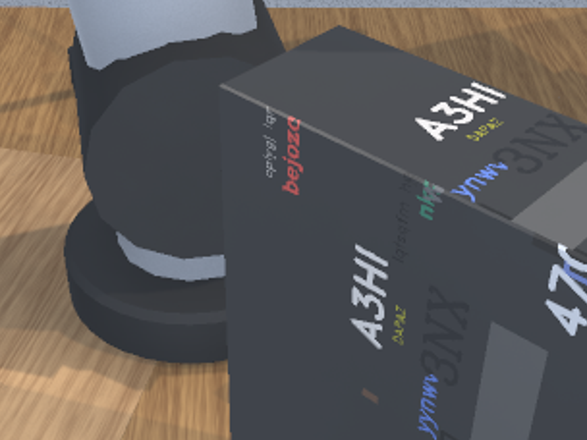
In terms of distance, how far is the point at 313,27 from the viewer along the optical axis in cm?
86.2

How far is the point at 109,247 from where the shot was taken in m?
0.56

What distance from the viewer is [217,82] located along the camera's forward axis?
45.8cm

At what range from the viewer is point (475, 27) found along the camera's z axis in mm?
866

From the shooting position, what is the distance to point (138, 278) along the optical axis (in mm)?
544

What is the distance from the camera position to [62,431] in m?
0.50

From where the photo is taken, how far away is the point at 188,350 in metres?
0.53

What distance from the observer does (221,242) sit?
51.0 cm
